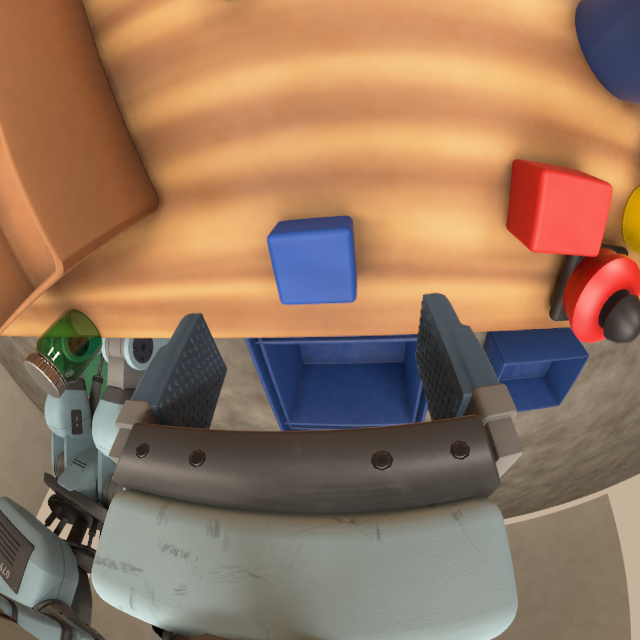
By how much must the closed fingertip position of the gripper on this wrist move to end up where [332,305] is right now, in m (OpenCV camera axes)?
(0.013, -0.018, 0.090)

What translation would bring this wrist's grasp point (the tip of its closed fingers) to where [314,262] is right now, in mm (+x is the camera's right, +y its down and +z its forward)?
(0, -41, 37)

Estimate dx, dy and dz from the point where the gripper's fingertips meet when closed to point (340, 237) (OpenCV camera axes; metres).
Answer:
(0.014, -0.053, 0.025)

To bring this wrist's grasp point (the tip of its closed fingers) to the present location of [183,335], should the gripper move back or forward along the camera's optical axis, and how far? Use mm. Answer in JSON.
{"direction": "back", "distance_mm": 19}

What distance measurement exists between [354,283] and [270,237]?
5.7 cm

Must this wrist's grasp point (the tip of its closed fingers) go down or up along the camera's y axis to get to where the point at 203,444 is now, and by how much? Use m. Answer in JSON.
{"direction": "down", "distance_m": 0.023}

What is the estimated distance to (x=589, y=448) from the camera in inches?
71.61

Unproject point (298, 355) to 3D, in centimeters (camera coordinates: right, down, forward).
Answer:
(-9.5, 15.6, 128.3)

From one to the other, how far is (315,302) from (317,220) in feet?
0.168

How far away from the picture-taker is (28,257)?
0.712 ft

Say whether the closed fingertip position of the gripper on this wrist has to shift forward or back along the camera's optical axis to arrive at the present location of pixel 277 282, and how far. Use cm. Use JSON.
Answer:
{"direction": "forward", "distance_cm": 4.8}

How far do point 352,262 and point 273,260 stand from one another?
46 millimetres

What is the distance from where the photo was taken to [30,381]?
233.3 centimetres

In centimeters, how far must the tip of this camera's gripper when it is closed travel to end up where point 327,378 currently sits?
117.5

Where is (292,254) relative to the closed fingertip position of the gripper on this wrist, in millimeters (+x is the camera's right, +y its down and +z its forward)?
(-13, -45, 35)

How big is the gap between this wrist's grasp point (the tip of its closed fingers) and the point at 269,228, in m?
0.095

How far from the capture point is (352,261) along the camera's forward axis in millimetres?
166

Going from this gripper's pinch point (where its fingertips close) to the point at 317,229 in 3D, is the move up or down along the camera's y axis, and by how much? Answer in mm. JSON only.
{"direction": "up", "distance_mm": 58}

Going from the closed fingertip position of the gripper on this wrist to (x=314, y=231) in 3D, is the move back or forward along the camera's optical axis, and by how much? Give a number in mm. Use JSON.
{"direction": "forward", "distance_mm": 27}

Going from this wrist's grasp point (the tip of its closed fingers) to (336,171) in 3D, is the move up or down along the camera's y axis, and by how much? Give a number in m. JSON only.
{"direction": "up", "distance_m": 0.097}
